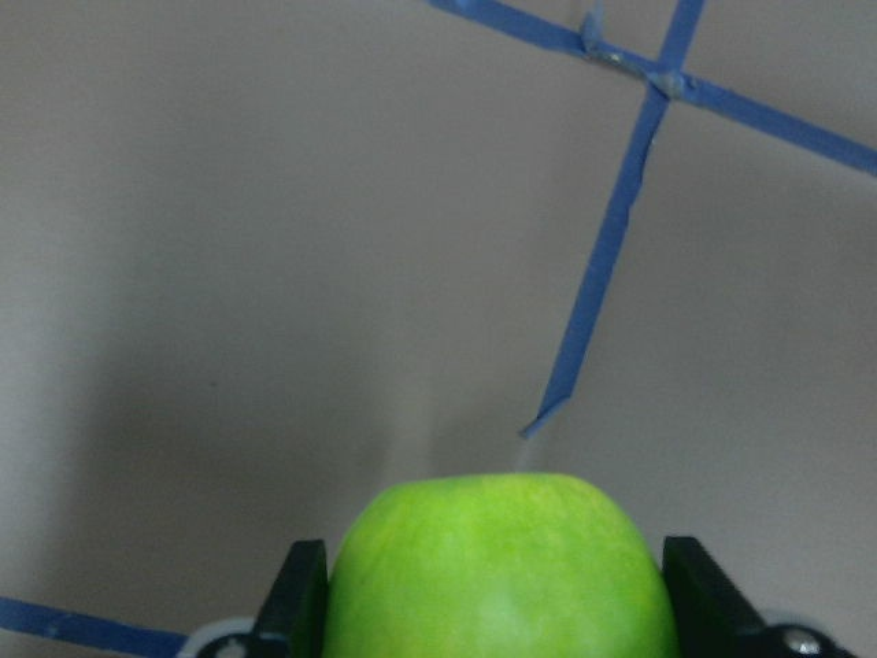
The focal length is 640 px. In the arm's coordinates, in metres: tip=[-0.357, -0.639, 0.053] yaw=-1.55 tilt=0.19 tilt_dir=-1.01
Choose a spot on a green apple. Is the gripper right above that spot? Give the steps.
Green apple: at (515, 565)
Going straight down, the gripper lands at: (491, 559)
Gap right in the image ≈ 0.001 m
Gap up in the image ≈ 0.006 m
Image right, in the arm's axes = (cos(yaw), sin(yaw)) = (cos(-1.55), sin(-1.55)) = (0.021, -1.000)
Image up, in the arm's axes = (-sin(yaw), cos(yaw)) = (1.000, 0.021)
Move = gap right × image right + gap up × image up = 0.001 × (0.021, -1.000) + 0.006 × (1.000, 0.021) = (0.006, -0.001) m
Goal = tip + move = (-0.357, -0.639) + (0.006, -0.001) = (-0.351, -0.640) m
Distance to move = √(0.006² + (-0.001)²) = 0.006 m
Lined up (within 0.02 m)? 0.006 < 0.02, so yes
